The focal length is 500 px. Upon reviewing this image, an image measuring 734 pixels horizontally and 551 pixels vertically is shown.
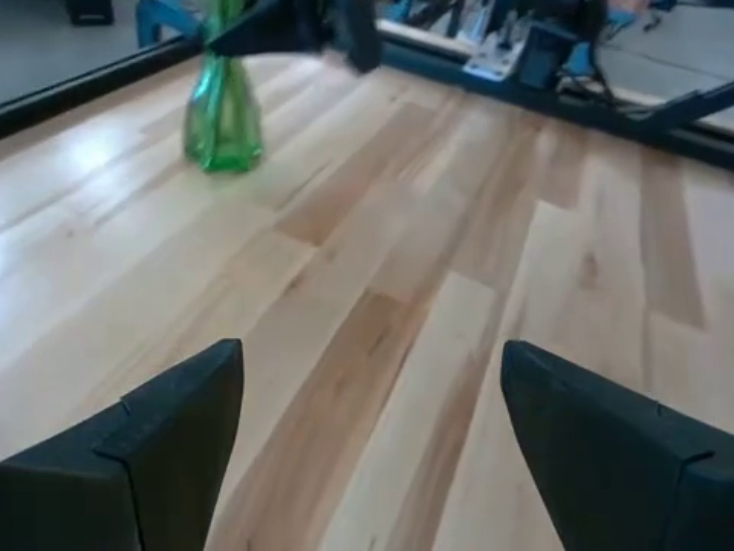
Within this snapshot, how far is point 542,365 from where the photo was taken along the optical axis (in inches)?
3.68

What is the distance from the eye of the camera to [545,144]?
547 mm

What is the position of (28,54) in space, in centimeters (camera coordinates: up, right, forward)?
(116.2, -177.9, 247.2)

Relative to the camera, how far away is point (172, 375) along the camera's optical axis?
0.082 meters

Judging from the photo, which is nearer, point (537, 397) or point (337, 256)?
point (537, 397)

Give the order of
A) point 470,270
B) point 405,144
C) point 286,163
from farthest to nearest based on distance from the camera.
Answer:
point 405,144
point 286,163
point 470,270

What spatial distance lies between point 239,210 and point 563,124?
0.414 metres

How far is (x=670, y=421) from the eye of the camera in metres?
0.073

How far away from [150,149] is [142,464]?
410 millimetres

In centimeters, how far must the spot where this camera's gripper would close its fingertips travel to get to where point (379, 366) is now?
18.1

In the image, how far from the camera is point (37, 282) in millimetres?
286

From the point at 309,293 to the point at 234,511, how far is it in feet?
0.470

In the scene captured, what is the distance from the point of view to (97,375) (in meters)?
0.250

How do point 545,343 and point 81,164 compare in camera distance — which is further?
point 81,164

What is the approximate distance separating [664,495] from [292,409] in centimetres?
21.1

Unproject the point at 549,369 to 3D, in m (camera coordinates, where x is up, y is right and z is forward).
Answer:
(-0.017, 0.033, 0.091)

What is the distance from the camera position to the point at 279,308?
0.307 m

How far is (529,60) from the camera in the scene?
58.8cm

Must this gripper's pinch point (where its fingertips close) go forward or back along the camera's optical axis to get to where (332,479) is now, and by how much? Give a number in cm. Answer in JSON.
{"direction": "forward", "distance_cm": 12.4}

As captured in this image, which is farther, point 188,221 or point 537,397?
point 188,221

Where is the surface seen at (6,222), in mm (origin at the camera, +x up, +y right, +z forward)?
(36, -245, 318)

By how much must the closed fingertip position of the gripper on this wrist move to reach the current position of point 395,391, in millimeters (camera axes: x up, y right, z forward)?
(-44, 13, 167)

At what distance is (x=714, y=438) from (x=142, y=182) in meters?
0.391

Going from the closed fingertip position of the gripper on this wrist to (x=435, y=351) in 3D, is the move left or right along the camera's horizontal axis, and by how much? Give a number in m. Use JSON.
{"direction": "right", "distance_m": 0.038}

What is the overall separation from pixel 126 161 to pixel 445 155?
0.959ft

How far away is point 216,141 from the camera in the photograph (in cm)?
39.6

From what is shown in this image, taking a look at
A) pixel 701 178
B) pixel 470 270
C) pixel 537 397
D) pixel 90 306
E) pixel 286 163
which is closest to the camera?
pixel 537 397
